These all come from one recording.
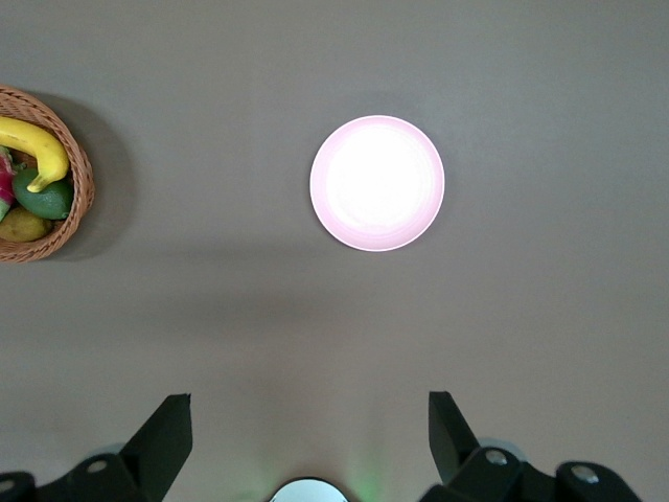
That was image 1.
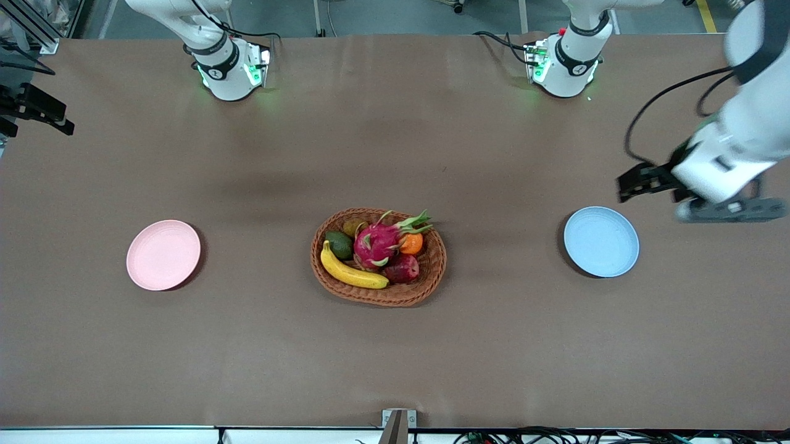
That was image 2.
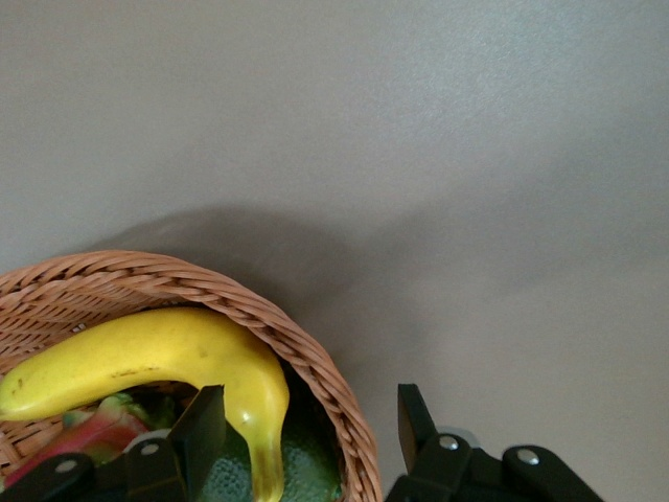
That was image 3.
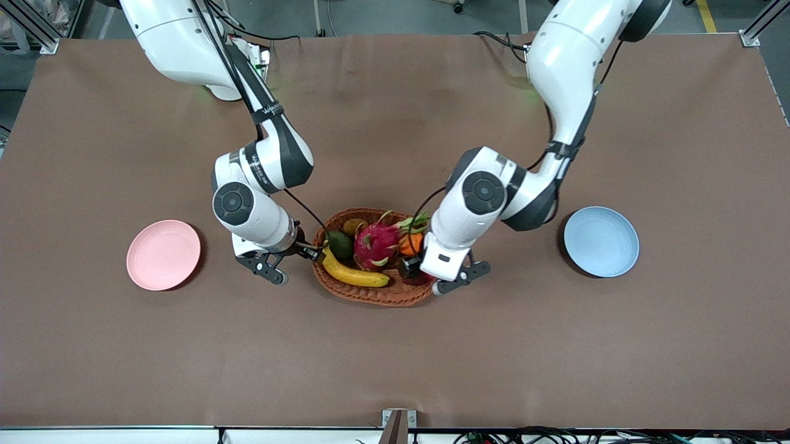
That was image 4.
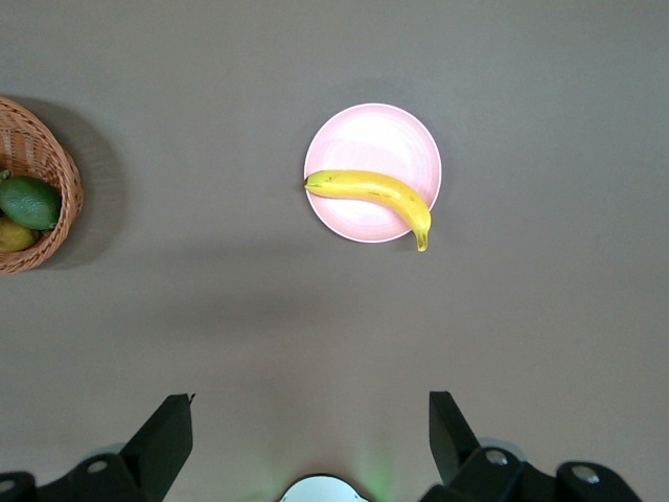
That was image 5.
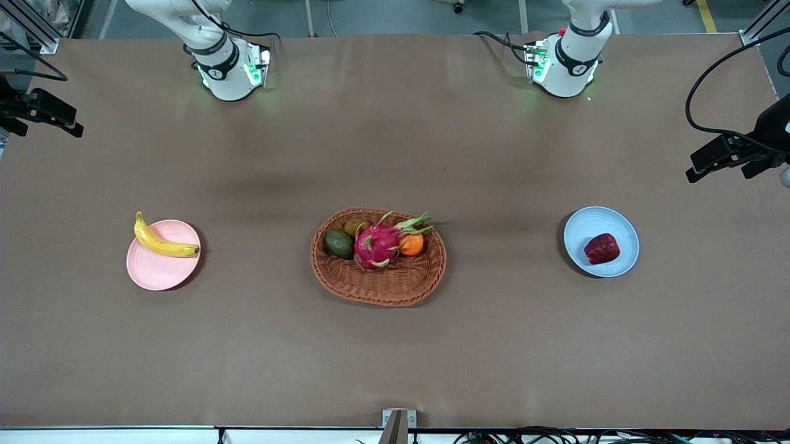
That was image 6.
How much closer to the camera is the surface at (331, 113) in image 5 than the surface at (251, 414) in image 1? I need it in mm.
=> 101
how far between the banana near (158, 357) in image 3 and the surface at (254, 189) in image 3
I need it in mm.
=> 106
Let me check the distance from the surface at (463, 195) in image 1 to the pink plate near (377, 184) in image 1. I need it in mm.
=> 133
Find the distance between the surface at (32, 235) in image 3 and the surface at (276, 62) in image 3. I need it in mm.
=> 191
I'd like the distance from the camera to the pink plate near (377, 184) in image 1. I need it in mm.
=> 611
